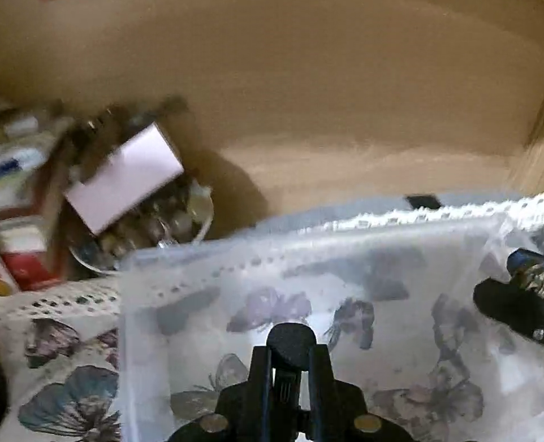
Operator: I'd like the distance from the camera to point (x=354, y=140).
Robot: Approximately 31.9cm
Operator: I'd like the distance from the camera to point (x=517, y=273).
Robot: Approximately 14.9cm
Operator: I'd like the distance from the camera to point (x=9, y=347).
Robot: Approximately 17.6cm
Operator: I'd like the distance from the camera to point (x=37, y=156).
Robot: Approximately 14.3cm
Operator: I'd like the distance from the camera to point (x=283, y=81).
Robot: Approximately 26.3cm
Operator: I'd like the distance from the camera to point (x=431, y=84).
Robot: Approximately 29.5cm
